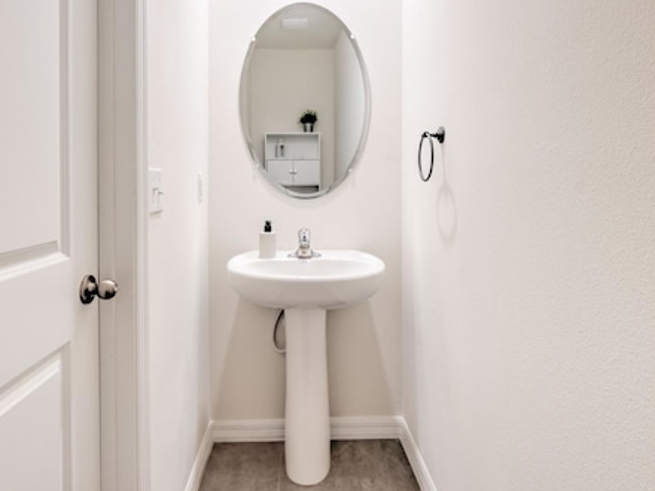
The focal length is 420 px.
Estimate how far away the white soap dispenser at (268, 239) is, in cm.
172.8
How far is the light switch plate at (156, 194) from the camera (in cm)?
110.7
